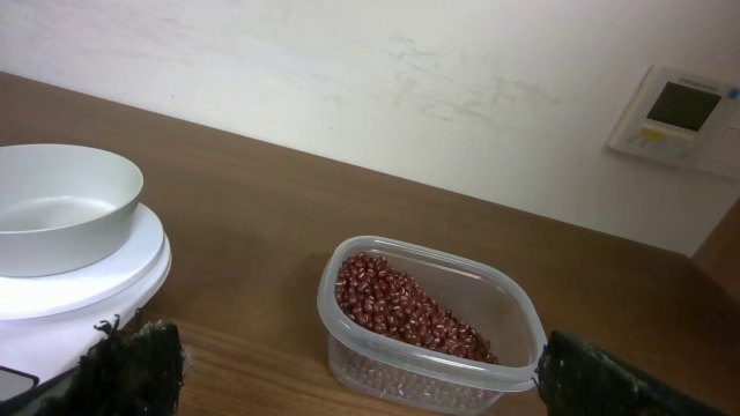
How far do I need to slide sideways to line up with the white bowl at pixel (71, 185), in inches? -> 9.7 inches to the left
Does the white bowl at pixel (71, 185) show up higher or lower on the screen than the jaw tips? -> higher
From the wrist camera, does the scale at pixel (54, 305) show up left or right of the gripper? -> left
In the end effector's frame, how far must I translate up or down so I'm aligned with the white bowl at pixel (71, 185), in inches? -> 1.6 inches down
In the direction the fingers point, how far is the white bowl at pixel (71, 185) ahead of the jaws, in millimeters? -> about 213 millimeters
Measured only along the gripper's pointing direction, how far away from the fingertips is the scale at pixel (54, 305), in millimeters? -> about 114 millimeters
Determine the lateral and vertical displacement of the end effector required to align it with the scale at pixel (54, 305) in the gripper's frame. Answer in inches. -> 7.8 inches to the left, then 3.3 inches down
